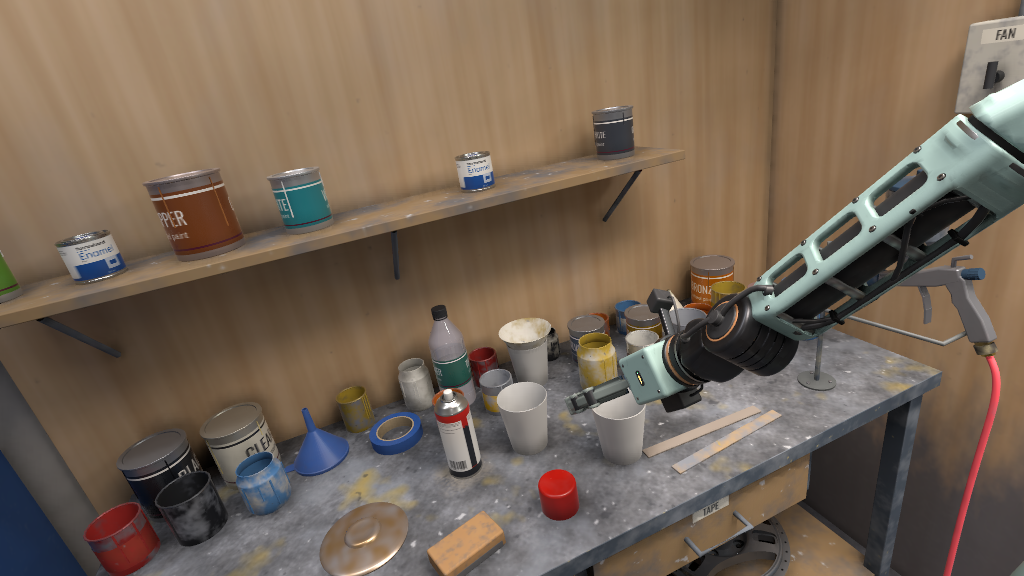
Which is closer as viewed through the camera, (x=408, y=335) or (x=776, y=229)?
(x=408, y=335)

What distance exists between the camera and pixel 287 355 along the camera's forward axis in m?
1.084

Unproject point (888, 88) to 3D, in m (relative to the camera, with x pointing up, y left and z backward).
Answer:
(0.451, -0.851, -1.112)

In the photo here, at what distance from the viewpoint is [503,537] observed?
77.7 centimetres

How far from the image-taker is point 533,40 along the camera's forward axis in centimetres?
108.3

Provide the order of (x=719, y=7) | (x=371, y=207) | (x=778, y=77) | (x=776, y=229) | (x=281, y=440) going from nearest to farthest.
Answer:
(x=371, y=207) → (x=281, y=440) → (x=719, y=7) → (x=778, y=77) → (x=776, y=229)

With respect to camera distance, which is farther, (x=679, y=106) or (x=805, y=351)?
(x=679, y=106)

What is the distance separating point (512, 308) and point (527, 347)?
0.181 m

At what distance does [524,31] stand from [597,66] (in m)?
0.198

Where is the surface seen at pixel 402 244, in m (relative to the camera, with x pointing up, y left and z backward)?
(0.098, 0.247, -1.107)

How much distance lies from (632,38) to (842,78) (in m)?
0.526

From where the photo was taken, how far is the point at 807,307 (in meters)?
0.432

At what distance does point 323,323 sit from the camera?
1.093 m

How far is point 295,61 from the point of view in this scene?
0.926 metres

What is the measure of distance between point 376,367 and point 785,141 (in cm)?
126.9

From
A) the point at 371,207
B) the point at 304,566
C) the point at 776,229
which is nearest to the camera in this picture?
the point at 304,566

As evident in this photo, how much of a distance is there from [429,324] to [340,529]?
483 mm

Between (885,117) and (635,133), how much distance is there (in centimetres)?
56.0

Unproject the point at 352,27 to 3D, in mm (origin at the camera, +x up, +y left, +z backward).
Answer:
(501, 306, -945)

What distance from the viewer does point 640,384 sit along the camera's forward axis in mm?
582

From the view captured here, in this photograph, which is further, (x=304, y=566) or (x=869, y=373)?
(x=869, y=373)

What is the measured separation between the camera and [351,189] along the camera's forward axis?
103.2 centimetres

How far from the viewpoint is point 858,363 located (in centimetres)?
106.7
